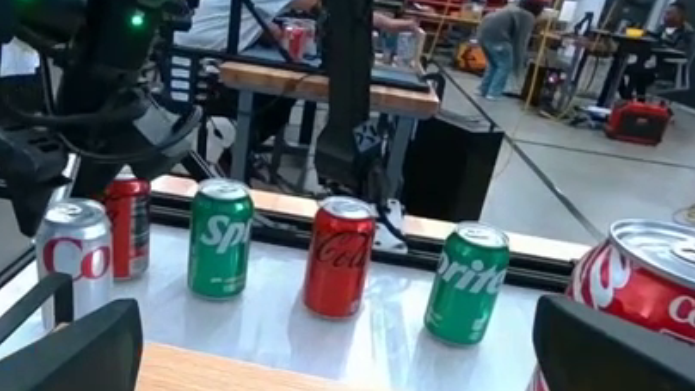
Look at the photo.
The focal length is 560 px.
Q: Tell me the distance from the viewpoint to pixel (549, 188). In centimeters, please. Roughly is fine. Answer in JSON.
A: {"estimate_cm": 373}
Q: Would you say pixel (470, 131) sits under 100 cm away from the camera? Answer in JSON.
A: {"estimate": false}
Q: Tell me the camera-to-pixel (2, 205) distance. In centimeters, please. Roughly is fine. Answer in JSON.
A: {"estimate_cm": 244}
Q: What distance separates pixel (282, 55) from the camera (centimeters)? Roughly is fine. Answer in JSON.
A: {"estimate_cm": 230}
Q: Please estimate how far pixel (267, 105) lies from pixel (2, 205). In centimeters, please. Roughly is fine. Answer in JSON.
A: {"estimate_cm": 135}
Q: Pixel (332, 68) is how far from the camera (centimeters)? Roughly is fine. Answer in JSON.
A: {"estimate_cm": 67}
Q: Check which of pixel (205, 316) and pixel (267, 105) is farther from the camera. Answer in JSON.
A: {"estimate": "pixel (267, 105)"}
